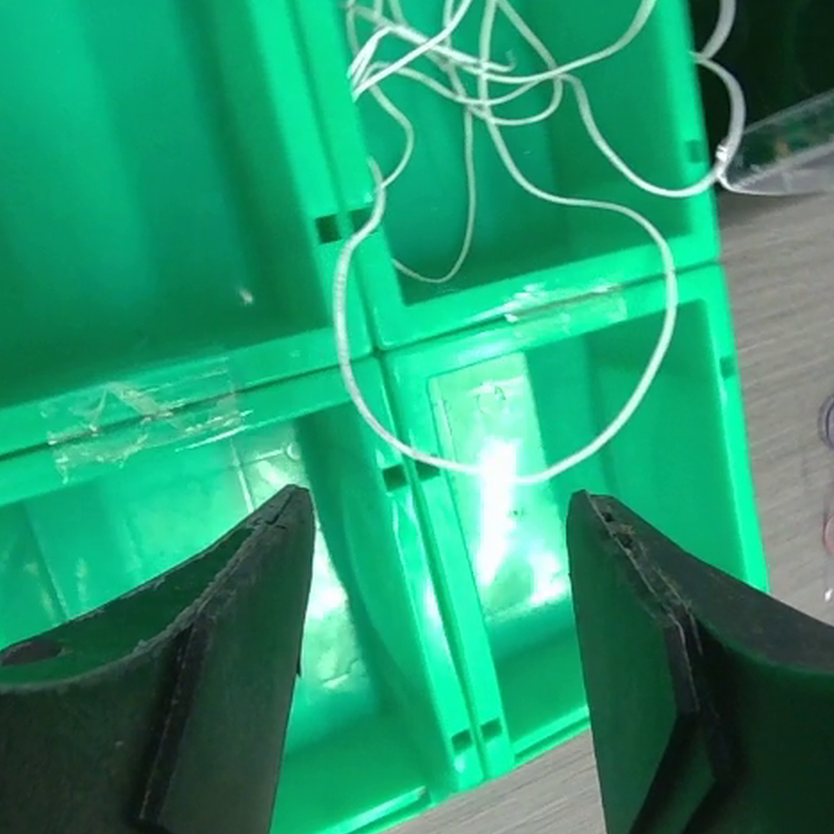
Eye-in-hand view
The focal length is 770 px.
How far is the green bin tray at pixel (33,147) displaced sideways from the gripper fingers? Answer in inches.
Should be 5.2 in left.
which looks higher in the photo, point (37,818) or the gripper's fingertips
In the photo, the gripper's fingertips appear higher than point (37,818).
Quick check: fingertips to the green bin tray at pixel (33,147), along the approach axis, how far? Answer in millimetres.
Approx. 135 mm.
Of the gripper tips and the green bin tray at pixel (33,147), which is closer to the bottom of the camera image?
The gripper tips are closer to the bottom edge than the green bin tray at pixel (33,147).
